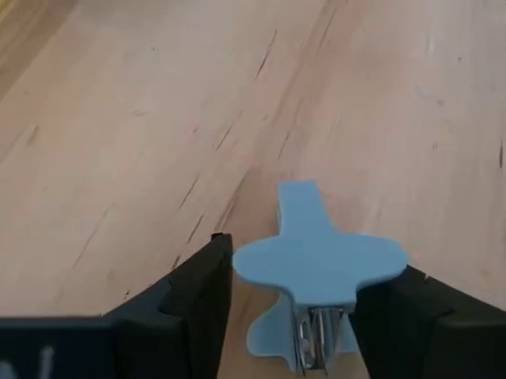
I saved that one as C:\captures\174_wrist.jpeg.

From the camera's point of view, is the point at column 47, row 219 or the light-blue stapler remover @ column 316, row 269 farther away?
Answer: The farther one is the point at column 47, row 219.
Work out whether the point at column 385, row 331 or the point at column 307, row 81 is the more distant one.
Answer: The farther one is the point at column 307, row 81.
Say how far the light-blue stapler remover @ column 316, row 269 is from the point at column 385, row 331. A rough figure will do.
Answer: approx 0.02 m
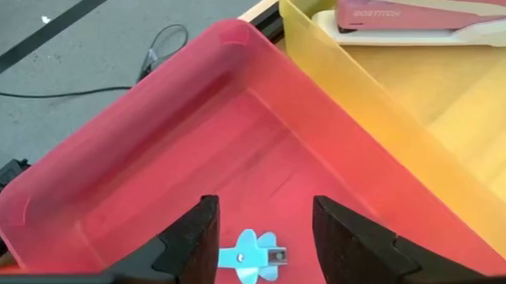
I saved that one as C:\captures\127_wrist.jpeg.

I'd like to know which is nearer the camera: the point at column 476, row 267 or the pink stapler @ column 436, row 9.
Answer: Going with the point at column 476, row 267.
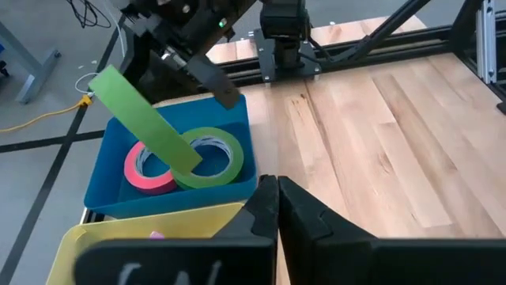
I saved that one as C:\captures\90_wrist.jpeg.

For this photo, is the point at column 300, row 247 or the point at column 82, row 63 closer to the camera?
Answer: The point at column 300, row 247 is nearer the lens.
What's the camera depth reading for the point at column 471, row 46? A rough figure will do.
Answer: About 0.53 m from the camera.
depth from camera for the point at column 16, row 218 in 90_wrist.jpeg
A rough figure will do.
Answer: Close to 1.43 m.
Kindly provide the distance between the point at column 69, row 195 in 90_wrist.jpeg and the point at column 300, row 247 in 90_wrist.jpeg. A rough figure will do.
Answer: That's roughly 1.81 m.
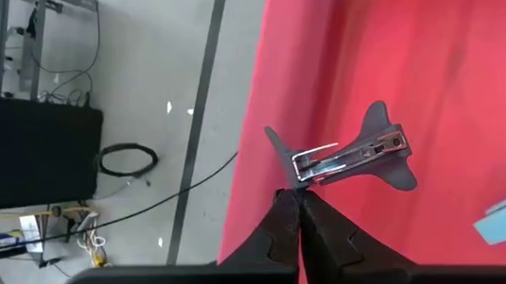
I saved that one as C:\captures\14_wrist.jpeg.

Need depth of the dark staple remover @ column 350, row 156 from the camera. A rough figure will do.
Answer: 0.12 m or so.
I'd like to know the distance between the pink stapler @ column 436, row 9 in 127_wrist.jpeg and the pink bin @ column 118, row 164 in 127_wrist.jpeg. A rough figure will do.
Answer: roughly 0.25 m
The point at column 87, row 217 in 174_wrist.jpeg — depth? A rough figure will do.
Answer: Its depth is about 0.12 m.
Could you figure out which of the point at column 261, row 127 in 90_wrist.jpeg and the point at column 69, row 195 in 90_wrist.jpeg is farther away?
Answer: The point at column 69, row 195 in 90_wrist.jpeg is the farther one.
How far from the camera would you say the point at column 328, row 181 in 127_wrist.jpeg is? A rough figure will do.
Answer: Close to 0.24 m.
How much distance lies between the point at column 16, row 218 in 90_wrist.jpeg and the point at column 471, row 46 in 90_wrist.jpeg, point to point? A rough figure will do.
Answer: approx 2.11 m
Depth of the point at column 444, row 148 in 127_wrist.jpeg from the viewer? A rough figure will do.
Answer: 0.18 m.
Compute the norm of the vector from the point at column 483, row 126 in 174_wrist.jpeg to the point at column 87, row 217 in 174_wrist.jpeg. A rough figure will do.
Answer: I'd say 0.16 m.
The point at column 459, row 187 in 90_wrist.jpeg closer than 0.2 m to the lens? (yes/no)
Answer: no
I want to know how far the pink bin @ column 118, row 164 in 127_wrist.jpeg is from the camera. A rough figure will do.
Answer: About 0.23 m.
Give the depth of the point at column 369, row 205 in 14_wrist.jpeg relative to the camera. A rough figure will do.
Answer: Estimated at 0.16 m.
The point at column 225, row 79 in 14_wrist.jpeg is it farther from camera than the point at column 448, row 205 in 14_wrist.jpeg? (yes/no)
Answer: yes
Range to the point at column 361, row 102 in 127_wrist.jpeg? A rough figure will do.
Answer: Roughly 0.22 m from the viewpoint.
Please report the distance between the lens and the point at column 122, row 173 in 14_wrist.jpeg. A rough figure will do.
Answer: That's 1.79 m.
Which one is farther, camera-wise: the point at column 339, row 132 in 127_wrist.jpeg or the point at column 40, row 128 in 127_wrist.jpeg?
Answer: The point at column 40, row 128 in 127_wrist.jpeg is further away.
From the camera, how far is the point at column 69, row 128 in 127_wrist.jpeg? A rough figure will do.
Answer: It's about 1.14 m away.
